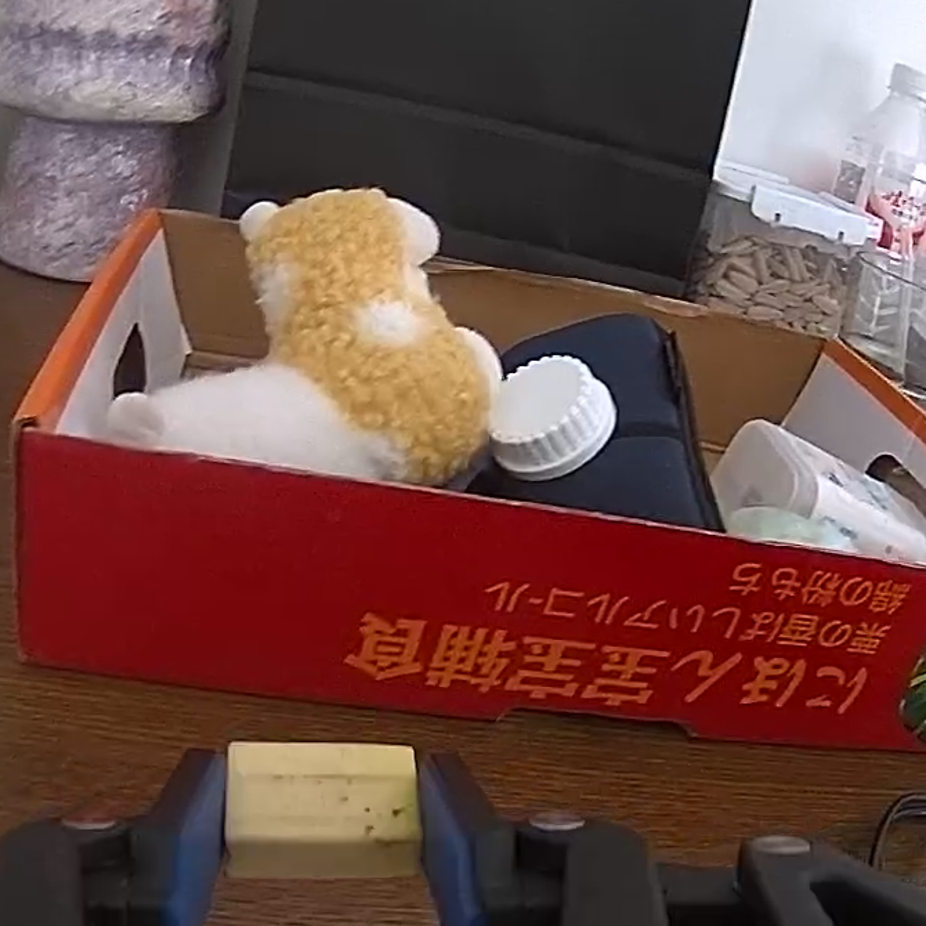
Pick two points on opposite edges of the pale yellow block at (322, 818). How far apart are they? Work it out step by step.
Real size ≈ 1.8 cm
Edge pixels: (322, 742), (322, 879)
Apparent size = 879 - 742 = 137 px
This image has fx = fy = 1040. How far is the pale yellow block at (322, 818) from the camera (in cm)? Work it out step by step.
Distance from the camera = focal length × real size / apparent size = 1040 × 1.8 / 137 = 13.7 cm
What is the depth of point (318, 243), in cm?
31.2
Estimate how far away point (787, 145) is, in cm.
60.7
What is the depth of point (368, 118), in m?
0.508
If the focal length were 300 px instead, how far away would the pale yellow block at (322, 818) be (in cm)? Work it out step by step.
Distance from the camera = focal length × real size / apparent size = 300 × 1.8 / 137 = 3.9 cm
